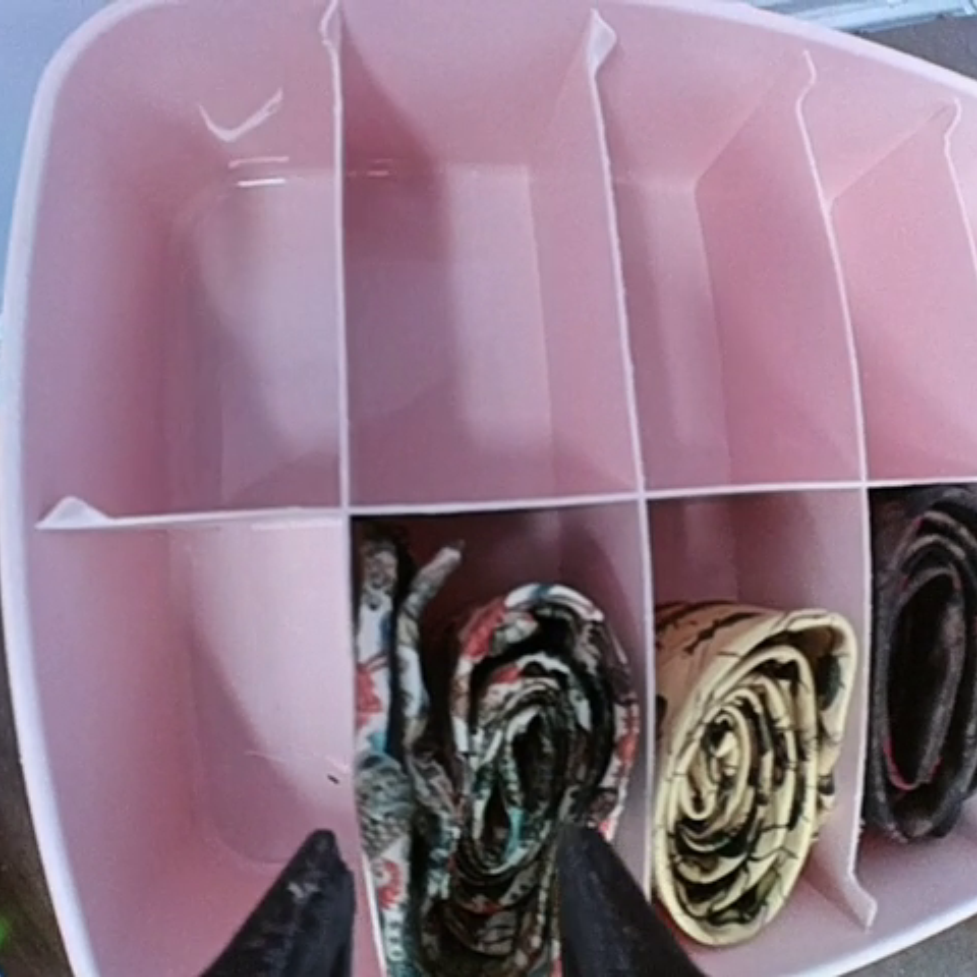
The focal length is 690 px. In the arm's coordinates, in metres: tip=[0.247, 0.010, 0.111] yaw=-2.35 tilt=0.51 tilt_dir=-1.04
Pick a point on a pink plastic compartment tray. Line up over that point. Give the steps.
Pink plastic compartment tray: pixel (597, 294)
Going straight down, the gripper lands at: (431, 786)
Gap right in the picture: about 0.040 m
Gap up in the picture: about 0.104 m
Picture right, in the arm's axes = (cos(yaw), sin(yaw)) = (cos(-2.35), sin(-2.35)) = (-0.703, -0.711)
Picture up, in the arm's axes = (-sin(yaw), cos(yaw)) = (0.711, -0.703)
Move = gap right * picture right + gap up * picture up = 0.040 * (-0.703, -0.711) + 0.104 * (0.711, -0.703) = (0.046, -0.102) m
New position = tip + move = (0.247, 0.010) + (0.046, -0.102) = (0.293, -0.092) m
Distance to move = sqrt(0.046^2 + (-0.102)^2) = 0.112 m
Lined up before moving (within 0.02 m)? 0.112 >= 0.02, so no
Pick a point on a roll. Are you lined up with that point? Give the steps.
Roll: pixel (756, 682)
Going straight down, the gripper lands at: (431, 786)
Gap right in the picture: about 0.074 m
Gap up in the picture: about 0.016 m
Picture right, in the arm's axes = (cos(yaw), sin(yaw)) = (cos(-2.35), sin(-2.35)) = (-0.703, -0.711)
Picture up, in the arm's axes = (-sin(yaw), cos(yaw)) = (0.711, -0.703)
Move = gap right * picture right + gap up * picture up = 0.074 * (-0.703, -0.711) + 0.016 * (0.711, -0.703) = (-0.041, -0.064) m
New position = tip + move = (0.247, 0.010) + (-0.041, -0.064) = (0.206, -0.054) m
Distance to move = sqrt((-0.041)^2 + (-0.064)^2) = 0.076 m
Lined up (within 0.02 m)? 0.076 >= 0.02, so no
